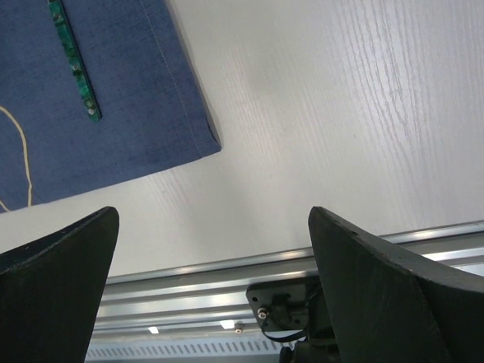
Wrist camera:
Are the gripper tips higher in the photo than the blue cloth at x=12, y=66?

No.

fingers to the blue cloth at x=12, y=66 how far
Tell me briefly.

Around 31.4 cm, I'd say.

